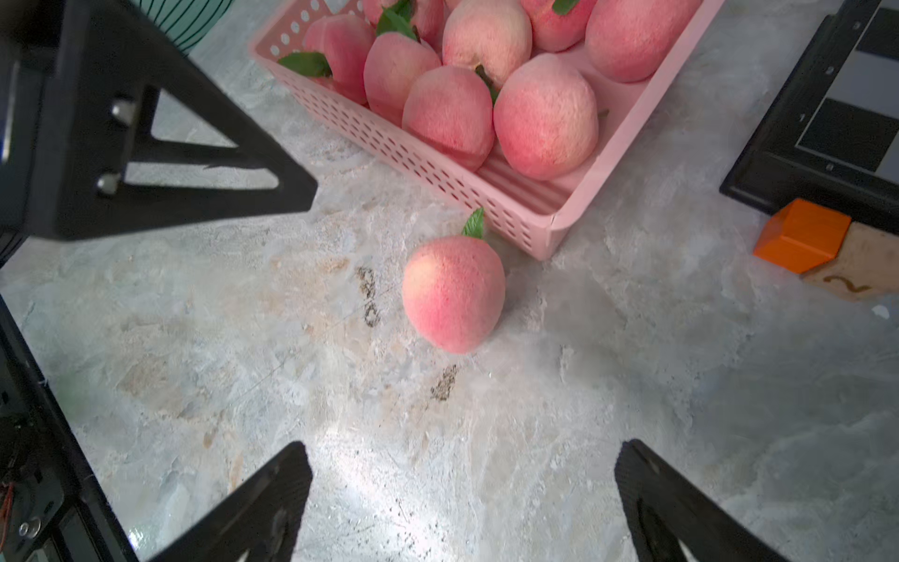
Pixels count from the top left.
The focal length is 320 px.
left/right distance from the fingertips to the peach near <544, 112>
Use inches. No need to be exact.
Right: 2in.
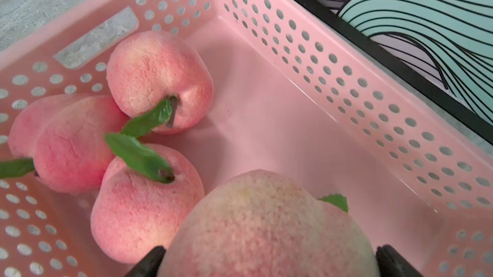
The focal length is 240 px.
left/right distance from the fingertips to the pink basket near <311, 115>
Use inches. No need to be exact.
Right: 2in.
